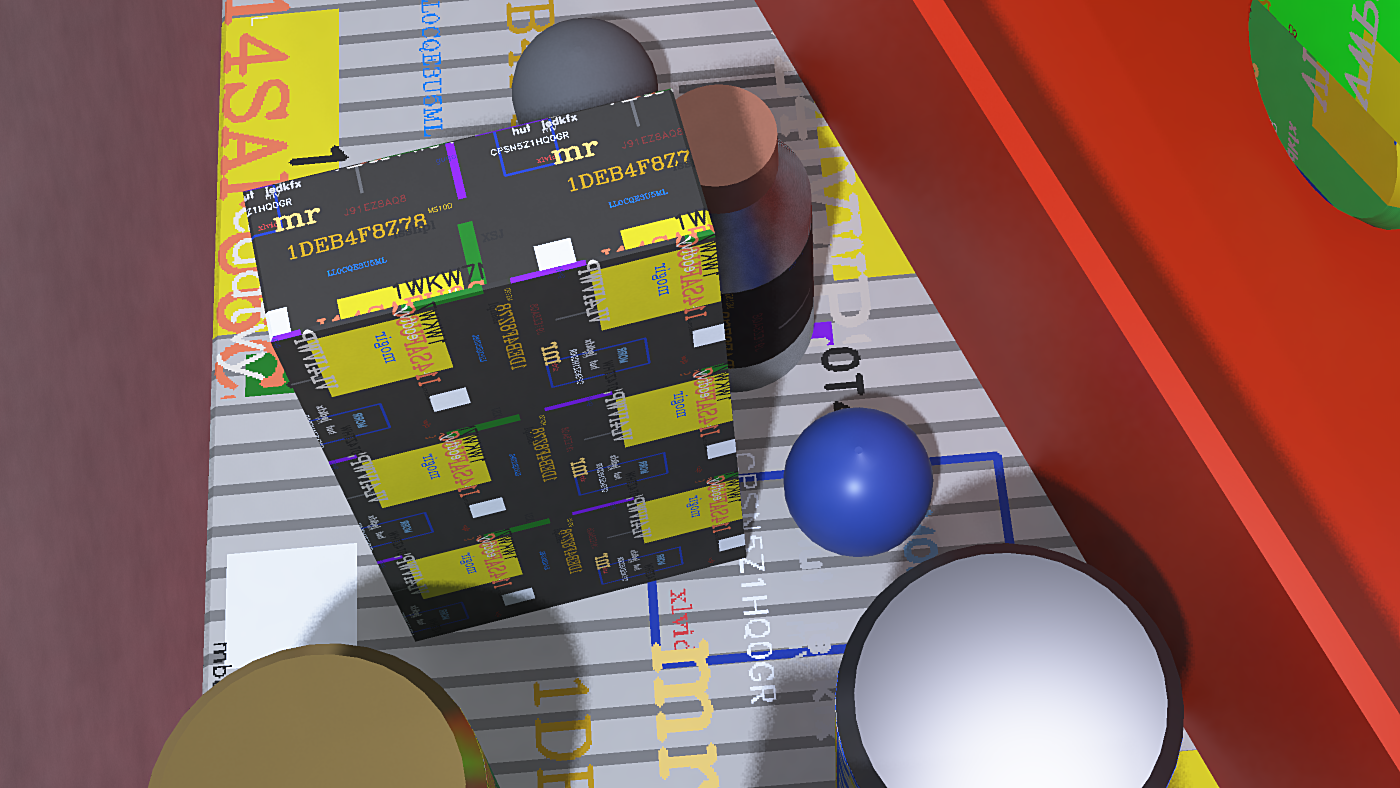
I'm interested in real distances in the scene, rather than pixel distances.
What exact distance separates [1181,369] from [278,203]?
0.277 m

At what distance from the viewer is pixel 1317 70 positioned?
61.4cm

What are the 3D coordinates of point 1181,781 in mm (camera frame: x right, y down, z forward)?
(124, 100, 582)

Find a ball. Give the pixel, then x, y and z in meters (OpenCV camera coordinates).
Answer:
[858,482], at (0.041, 0.023, 0.583)

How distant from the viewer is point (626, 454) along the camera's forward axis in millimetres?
541

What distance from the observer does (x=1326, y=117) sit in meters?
0.621

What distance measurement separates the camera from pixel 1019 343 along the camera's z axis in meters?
0.584

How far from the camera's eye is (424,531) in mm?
551

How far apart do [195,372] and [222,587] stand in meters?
0.946

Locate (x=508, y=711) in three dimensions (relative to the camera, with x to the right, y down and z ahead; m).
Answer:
(-0.051, 0.084, 0.601)

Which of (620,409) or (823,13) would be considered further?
(823,13)

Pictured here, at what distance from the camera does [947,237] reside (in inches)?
23.88

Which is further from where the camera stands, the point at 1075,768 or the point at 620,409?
the point at 620,409

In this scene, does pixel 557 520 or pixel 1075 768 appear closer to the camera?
pixel 1075 768

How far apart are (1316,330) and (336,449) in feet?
0.942

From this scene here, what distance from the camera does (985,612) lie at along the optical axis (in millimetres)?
489

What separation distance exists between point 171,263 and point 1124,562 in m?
1.039

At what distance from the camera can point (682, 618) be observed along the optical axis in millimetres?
610
